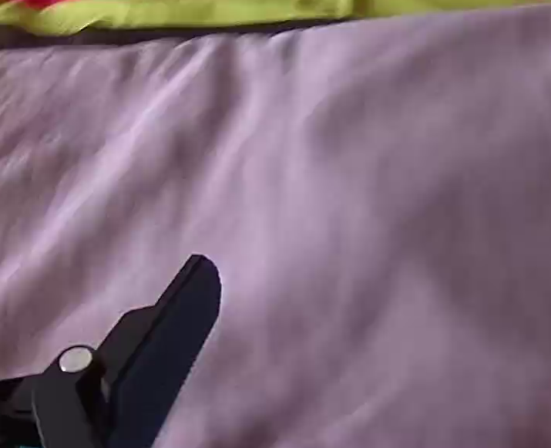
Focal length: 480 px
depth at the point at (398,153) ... 0.196 metres
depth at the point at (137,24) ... 0.272 metres
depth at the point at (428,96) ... 0.210 metres
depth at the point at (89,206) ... 0.210 metres
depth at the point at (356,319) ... 0.165 metres
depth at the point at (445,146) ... 0.195 metres
